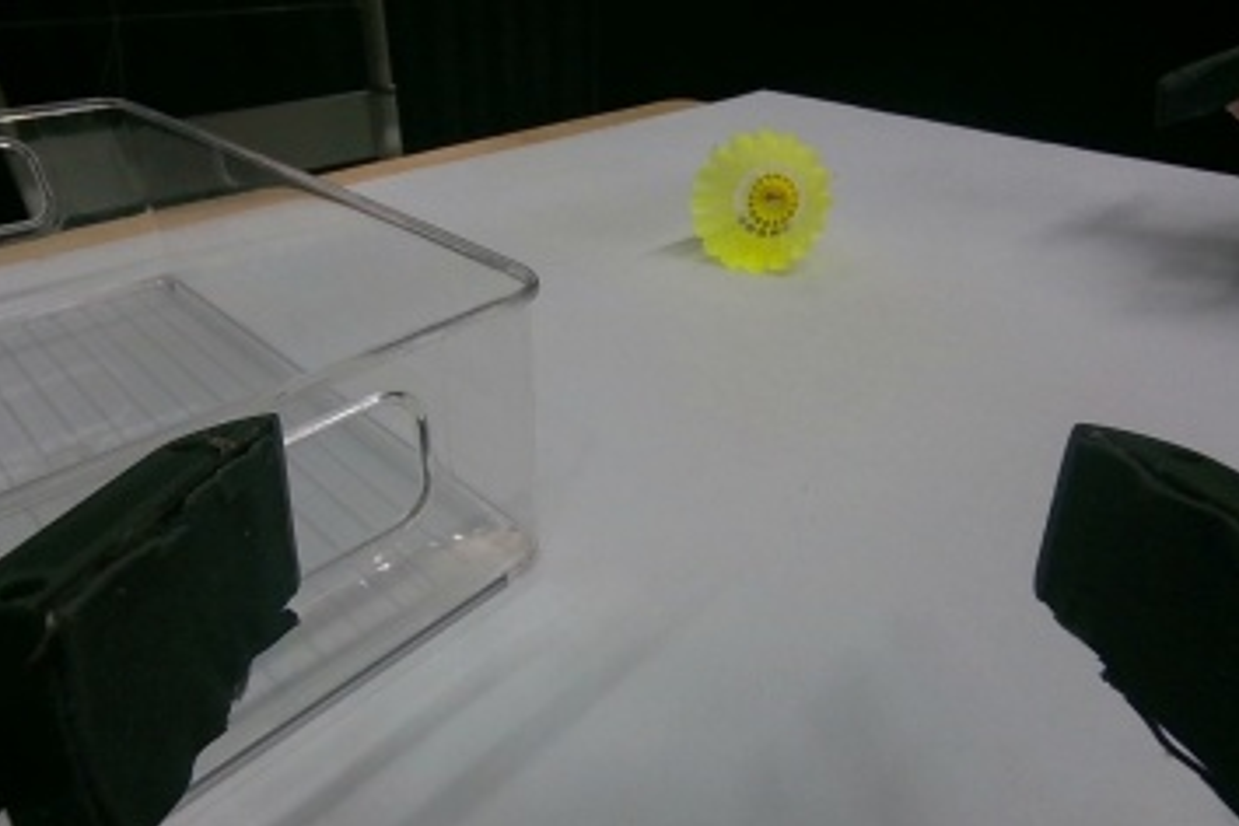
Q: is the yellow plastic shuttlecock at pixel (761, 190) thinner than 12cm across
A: yes
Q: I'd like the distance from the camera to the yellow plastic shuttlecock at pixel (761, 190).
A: ~35.7cm
